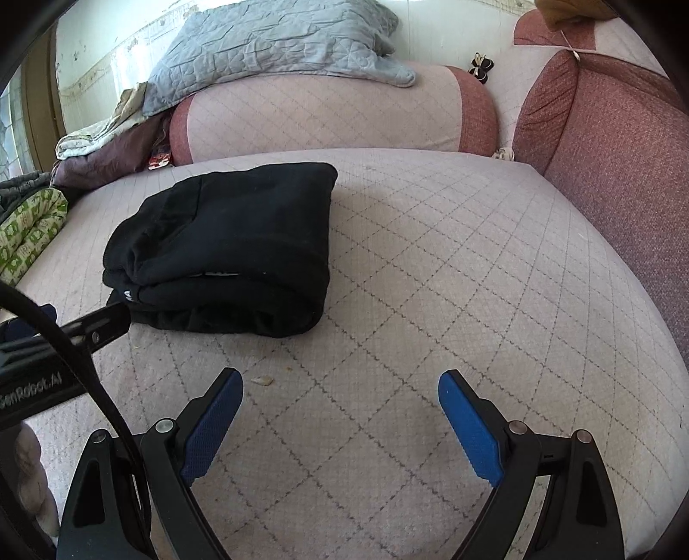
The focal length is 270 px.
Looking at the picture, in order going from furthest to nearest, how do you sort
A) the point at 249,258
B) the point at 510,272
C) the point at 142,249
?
the point at 510,272, the point at 142,249, the point at 249,258

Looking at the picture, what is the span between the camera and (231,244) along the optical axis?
14.1 cm

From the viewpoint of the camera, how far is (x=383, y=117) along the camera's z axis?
44.9cm

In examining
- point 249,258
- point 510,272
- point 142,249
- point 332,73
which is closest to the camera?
point 249,258

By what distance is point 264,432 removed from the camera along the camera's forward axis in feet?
0.395

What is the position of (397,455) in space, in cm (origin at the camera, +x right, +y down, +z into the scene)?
(2.7, 7.6, 10.8)

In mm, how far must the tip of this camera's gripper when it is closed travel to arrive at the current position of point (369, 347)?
32

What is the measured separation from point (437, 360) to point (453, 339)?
0.064 feet

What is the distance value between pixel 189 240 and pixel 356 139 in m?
0.459

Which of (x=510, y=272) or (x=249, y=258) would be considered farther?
(x=510, y=272)

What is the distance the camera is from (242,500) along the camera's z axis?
3.65 inches

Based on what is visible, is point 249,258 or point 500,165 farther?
point 500,165

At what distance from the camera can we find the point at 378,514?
0.088m

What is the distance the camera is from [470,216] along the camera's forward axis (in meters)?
0.258

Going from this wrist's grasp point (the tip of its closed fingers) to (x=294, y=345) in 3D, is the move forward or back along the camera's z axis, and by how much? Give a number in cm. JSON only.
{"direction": "forward", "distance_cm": 3.0}

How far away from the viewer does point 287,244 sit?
5.74 inches

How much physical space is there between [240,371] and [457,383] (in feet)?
0.391

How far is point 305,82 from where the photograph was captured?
16.64 inches

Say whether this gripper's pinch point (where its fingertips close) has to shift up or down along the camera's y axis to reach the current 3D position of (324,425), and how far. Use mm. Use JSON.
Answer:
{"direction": "down", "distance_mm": 29}

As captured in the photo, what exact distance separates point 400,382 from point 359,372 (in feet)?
0.078

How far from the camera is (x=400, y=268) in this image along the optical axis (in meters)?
0.203

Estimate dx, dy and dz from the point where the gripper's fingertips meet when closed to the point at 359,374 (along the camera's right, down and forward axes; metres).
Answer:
(0.010, 0.007, 0.014)

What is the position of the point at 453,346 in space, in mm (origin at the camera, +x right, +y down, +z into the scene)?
(69, 31, 150)

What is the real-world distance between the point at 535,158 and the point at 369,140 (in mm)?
414

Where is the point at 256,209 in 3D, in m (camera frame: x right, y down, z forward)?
(-0.060, -0.063, 0.179)

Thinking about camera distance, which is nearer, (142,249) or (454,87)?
(142,249)

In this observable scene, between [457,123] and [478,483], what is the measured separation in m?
0.598
